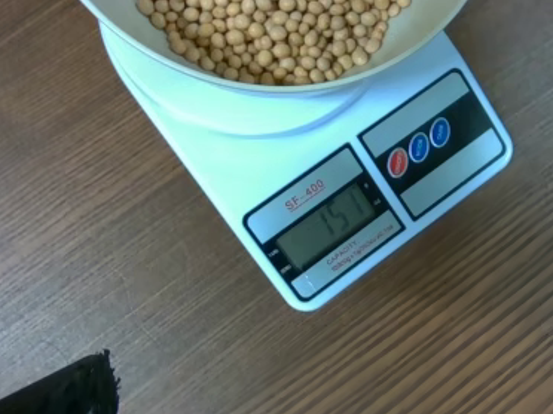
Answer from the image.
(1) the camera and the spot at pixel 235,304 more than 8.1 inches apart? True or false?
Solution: True.
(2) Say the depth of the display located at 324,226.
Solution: 0.251 meters.
